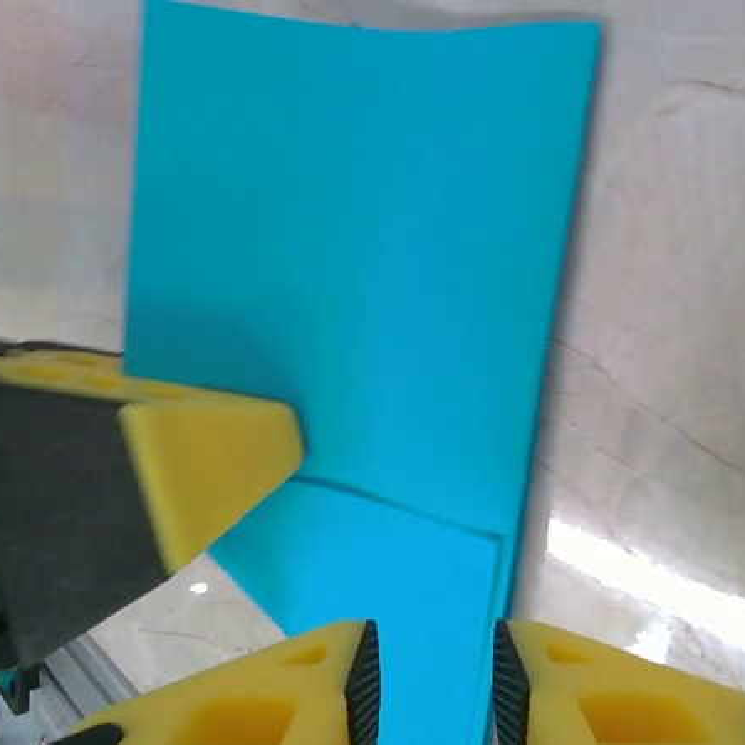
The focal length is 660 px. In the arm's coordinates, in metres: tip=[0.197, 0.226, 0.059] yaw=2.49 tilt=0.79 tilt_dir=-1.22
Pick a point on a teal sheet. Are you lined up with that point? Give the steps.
Teal sheet: at (356, 193)
Spot straight below the gripper: (598, 566)
Offset right in the picture ≈ -0.053 m
Offset up in the picture ≈ 0.080 m
Picture right, in the arm's axes = (cos(yaw), sin(yaw)) = (cos(2.49), sin(2.49)) = (-0.795, 0.606)
Picture up, in the arm's axes = (-sin(yaw), cos(yaw)) = (-0.606, -0.795)
Move = offset right × picture right + offset up × picture up = -0.053 × (-0.795, 0.606) + 0.080 × (-0.606, -0.795) = (-0.006, -0.096) m
Target = tip + move = (0.197, 0.226) + (-0.006, -0.096) = (0.191, 0.130) m
Length of the move = √((-0.006)² + (-0.096)²) = 0.096 m
Lined up (within 0.02 m)? 0.096 ≥ 0.02, so no
